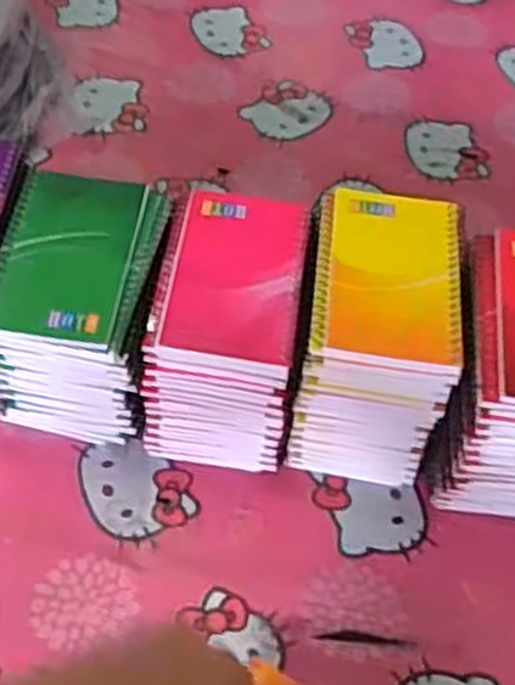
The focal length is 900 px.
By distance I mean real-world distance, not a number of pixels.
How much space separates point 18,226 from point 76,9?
17.95 inches

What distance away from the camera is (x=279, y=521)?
0.627 meters

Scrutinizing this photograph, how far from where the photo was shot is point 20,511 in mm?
616

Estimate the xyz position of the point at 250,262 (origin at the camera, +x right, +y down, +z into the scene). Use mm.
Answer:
(-5, -52, 579)

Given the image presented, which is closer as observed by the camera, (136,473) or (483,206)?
(136,473)

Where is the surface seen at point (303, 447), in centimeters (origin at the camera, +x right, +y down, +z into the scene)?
(3.2, 7.2, 63.2)

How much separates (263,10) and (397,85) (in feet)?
0.583

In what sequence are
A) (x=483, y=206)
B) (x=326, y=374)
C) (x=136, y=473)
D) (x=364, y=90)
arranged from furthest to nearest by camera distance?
(x=364, y=90) → (x=483, y=206) → (x=136, y=473) → (x=326, y=374)

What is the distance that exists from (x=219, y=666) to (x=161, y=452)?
26.6cm

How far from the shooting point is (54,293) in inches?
21.40

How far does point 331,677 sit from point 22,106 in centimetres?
54.5

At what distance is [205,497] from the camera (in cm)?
63.4

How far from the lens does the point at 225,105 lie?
2.853 feet

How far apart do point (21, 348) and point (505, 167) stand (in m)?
0.505

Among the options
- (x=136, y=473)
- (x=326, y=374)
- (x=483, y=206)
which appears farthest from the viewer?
(x=483, y=206)

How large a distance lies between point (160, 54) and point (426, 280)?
46.8cm

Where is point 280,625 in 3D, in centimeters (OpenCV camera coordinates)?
(1.4, 18.1, 58.8)

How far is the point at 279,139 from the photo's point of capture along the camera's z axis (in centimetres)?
84.9

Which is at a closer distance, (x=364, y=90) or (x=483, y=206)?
(x=483, y=206)

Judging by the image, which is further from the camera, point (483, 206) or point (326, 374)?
point (483, 206)

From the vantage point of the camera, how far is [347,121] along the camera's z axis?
2.849 ft

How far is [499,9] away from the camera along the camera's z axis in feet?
3.279

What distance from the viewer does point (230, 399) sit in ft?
1.888
